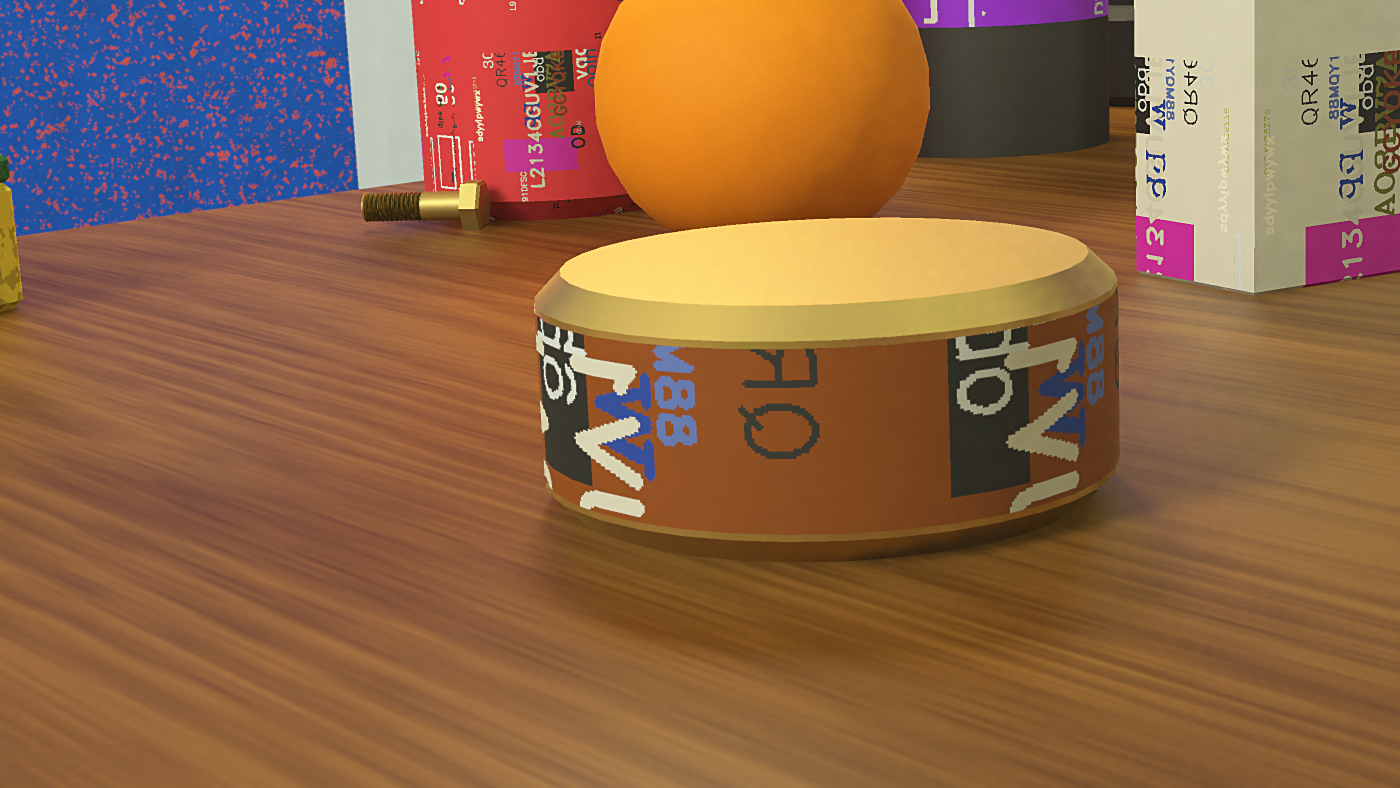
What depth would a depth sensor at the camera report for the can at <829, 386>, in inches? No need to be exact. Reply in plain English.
The z-distance from the camera to the can at <829, 386> is 12in.
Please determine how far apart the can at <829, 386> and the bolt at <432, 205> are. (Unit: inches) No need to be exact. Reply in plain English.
Between the can at <829, 386> and the bolt at <432, 205>, the distance is 13in.
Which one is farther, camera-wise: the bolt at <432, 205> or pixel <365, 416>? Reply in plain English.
Between the bolt at <432, 205> and pixel <365, 416>, the more distant from the lens is the bolt at <432, 205>.
